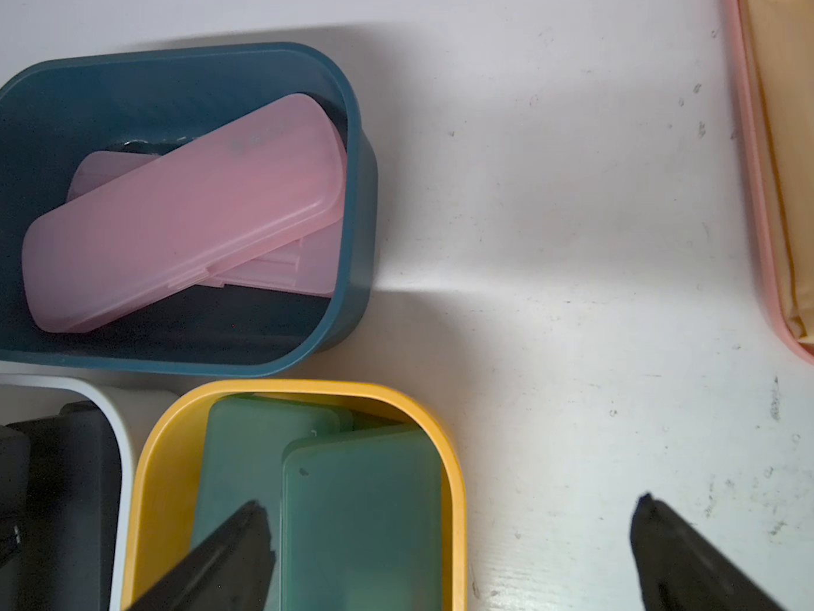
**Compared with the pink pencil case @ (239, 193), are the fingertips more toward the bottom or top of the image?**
Bottom.

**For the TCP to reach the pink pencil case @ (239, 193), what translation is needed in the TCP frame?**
Left 12.6 cm, up 3.5 cm, forward 17.0 cm.

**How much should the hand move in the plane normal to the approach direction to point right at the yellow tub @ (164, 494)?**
Left 14.4 cm, down 8.4 cm.

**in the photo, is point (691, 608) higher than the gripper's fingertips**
No.

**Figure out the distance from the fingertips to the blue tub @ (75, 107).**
33.7 cm.

